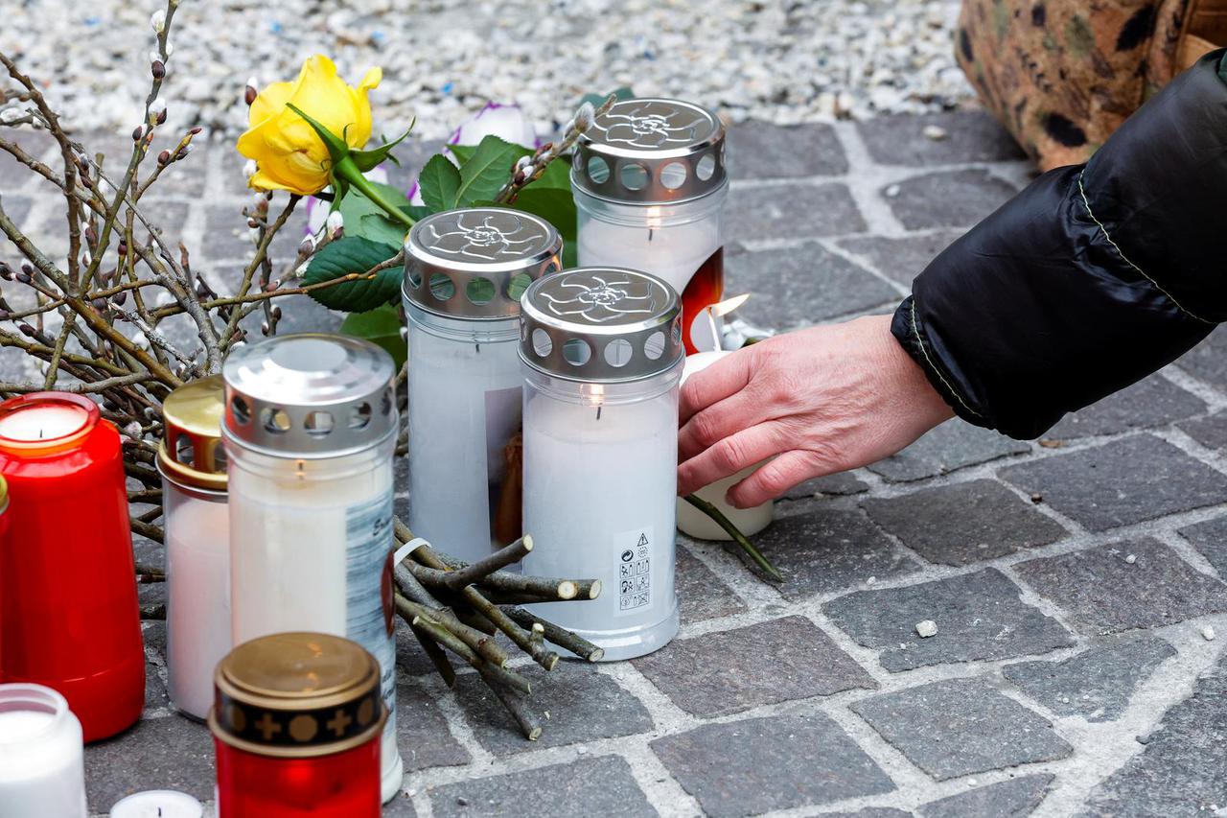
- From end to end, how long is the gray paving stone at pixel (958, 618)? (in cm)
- I make the gray paving stone at pixel (958, 618) about 12.7 cm.
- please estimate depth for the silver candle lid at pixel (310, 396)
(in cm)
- Close to 90.9 cm.
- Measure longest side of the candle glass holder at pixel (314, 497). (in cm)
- 19.6 cm end to end.
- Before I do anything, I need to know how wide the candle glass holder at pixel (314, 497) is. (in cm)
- Probably around 6.8 cm.
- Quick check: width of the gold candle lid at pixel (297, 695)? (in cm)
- About 6.4 cm across.
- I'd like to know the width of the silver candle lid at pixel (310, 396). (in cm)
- Around 6.8 cm across.
